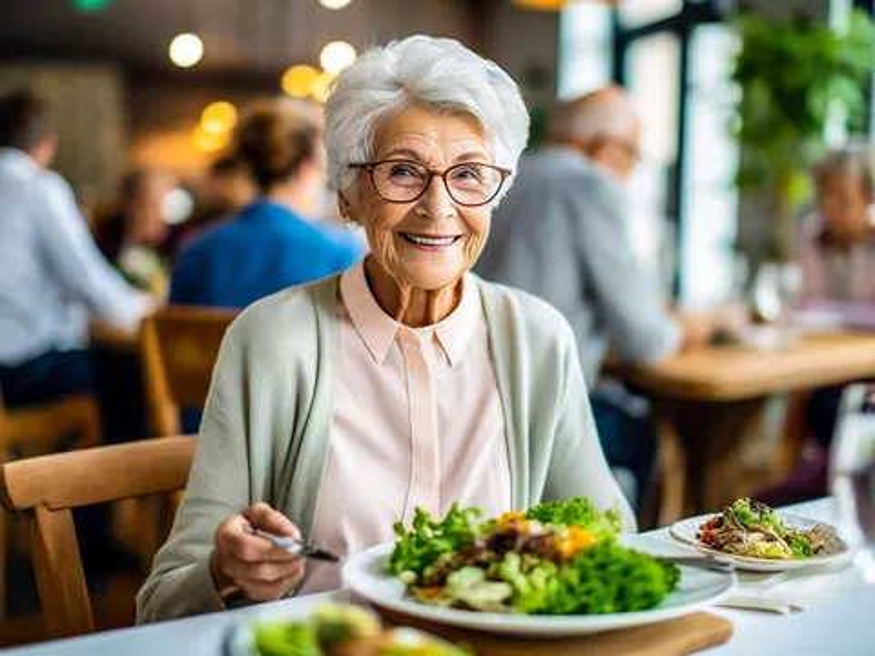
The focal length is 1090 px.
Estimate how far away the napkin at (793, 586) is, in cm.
103.2
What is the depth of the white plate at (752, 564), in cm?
106.5
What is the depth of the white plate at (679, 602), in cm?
85.7
